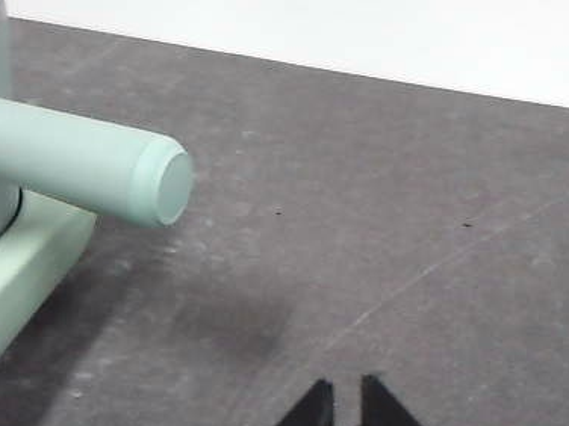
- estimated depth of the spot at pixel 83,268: 370 mm
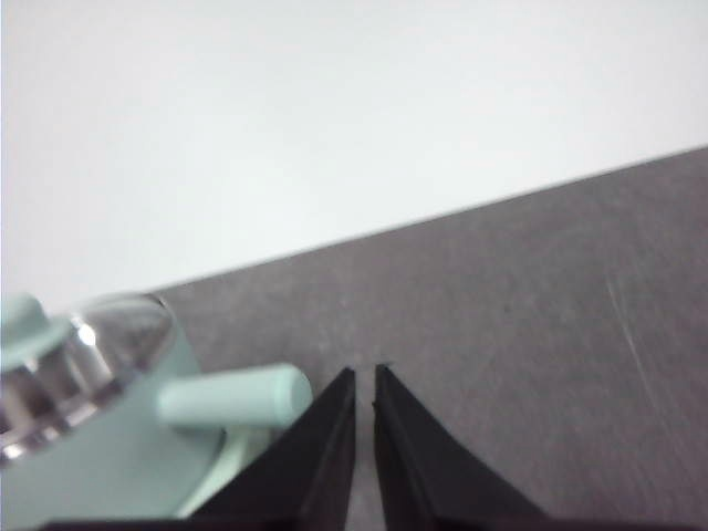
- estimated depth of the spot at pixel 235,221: 777 mm
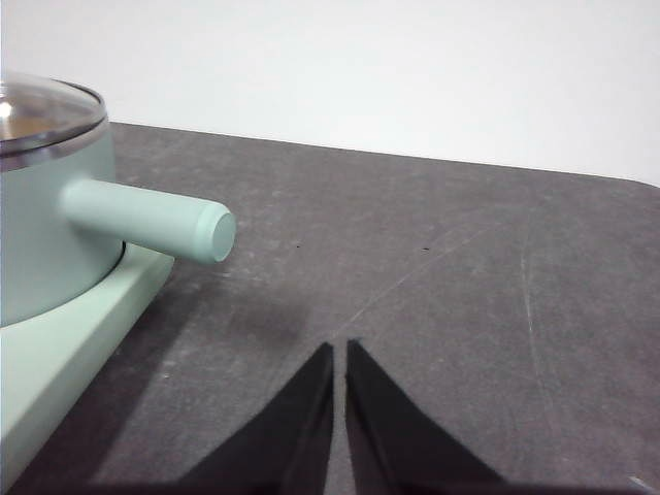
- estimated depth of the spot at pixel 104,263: 274 mm
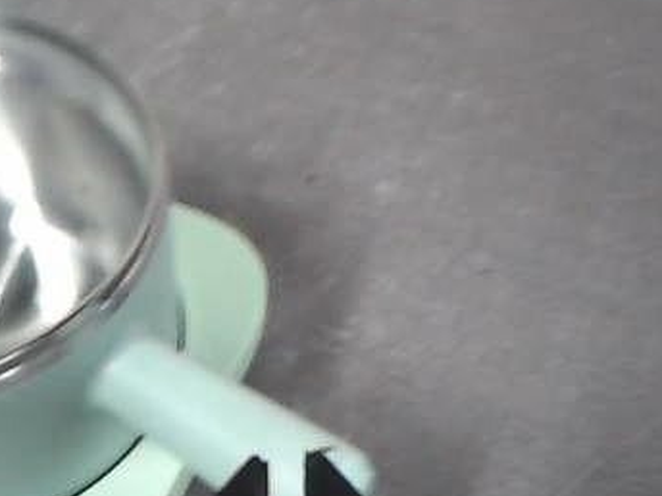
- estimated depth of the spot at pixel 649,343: 412 mm
